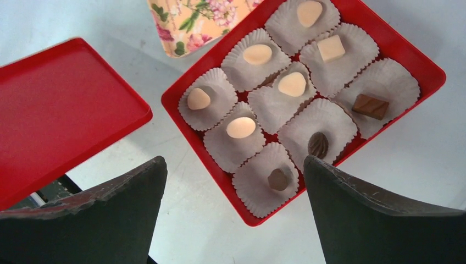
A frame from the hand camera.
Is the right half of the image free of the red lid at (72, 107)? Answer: yes
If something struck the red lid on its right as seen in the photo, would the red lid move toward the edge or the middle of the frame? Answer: the edge
